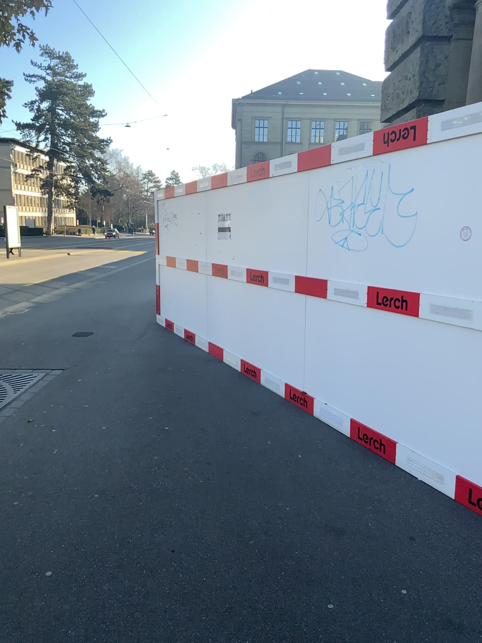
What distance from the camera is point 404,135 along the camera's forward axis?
125 inches

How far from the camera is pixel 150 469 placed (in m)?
3.42

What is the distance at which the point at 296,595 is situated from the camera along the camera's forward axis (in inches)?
87.0

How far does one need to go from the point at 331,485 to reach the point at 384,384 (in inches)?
30.6

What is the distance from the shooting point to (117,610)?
6.98 ft

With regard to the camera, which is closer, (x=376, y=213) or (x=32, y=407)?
(x=376, y=213)

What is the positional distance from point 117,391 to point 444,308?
3013 mm

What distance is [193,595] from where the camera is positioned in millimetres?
2215

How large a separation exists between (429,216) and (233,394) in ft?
8.09

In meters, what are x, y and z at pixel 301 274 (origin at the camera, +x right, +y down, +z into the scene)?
(0.51, -0.34, 4.47)

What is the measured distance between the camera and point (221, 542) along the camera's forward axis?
2600 millimetres

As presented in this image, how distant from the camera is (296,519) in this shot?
281cm

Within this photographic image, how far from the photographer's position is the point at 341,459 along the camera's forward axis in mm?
3566

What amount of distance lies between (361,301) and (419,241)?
70 centimetres

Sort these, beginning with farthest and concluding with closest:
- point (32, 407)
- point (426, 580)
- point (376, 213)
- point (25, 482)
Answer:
point (32, 407)
point (376, 213)
point (25, 482)
point (426, 580)

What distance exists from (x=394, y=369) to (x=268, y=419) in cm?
122

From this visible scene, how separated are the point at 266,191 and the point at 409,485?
2.84m

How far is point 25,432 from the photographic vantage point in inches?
160

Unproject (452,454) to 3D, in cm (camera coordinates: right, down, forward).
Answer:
(119, 78, 299)

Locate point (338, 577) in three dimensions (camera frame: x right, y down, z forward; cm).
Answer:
(43, 114, 232)

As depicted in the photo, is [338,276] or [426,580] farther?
[338,276]

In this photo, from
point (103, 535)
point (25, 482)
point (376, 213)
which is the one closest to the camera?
point (103, 535)

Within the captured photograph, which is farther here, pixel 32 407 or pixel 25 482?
pixel 32 407
